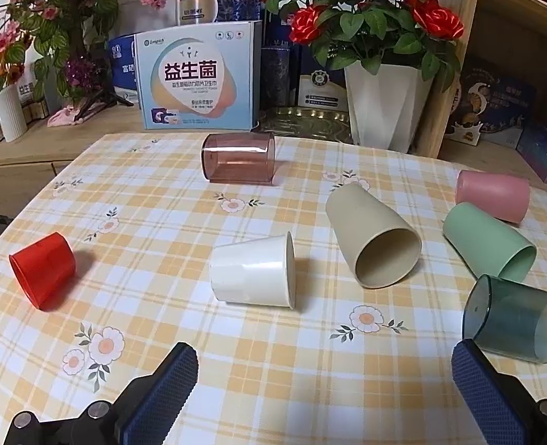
> What's the range from the camera to the spot at (466, 174)? [m] Round it.
0.38 m.
> what's the real distance the spot at (397, 171) to the spot at (273, 296)
[m] Round it.
0.33 m.
> How much more distant from the viewpoint is the spot at (397, 171) than the spot at (235, 223)? [m] Round it.
0.11 m.
> Find which of the spot at (273, 296) and the spot at (240, 35) lies farther from the camera.
The spot at (240, 35).
> What's the camera's distance to the spot at (237, 336)? [m] Round it.
0.25 m.
> What's the camera depth reading for the spot at (370, 332)? [m] Round it.
0.25 m.
